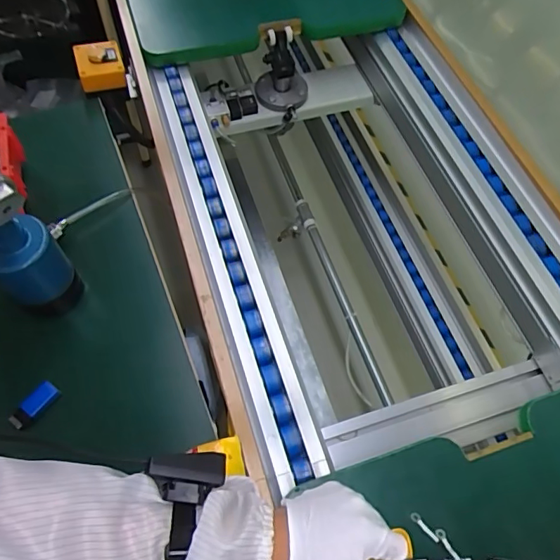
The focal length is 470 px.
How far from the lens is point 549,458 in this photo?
523mm

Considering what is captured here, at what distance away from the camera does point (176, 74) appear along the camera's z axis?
2.908 ft

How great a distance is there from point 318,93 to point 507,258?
0.519 m

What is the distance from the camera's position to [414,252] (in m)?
1.703

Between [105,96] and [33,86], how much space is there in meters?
1.282

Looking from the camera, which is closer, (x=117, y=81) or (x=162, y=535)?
(x=162, y=535)

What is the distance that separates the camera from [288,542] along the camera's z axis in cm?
41.8

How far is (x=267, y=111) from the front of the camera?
0.975 m

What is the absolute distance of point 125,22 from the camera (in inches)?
40.11

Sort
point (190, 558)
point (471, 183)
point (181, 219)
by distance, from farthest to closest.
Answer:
point (471, 183) → point (181, 219) → point (190, 558)

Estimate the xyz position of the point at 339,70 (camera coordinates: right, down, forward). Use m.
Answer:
(0.132, -0.465, 1.045)

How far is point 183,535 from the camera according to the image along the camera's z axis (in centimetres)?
39.8

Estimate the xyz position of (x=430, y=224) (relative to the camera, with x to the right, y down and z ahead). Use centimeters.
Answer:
(61.2, -22.8, 192.3)

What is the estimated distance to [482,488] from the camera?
502 mm

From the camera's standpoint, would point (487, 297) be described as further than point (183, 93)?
Yes

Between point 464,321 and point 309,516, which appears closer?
point 309,516

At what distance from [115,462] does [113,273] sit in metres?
0.354

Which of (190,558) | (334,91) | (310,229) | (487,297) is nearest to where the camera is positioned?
(190,558)

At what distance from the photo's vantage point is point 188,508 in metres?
0.409

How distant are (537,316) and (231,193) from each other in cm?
50.5

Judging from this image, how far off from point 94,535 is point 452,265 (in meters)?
1.706

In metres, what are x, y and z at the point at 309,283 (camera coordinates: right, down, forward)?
(0.091, 0.012, 1.438)

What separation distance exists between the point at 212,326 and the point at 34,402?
0.731 ft
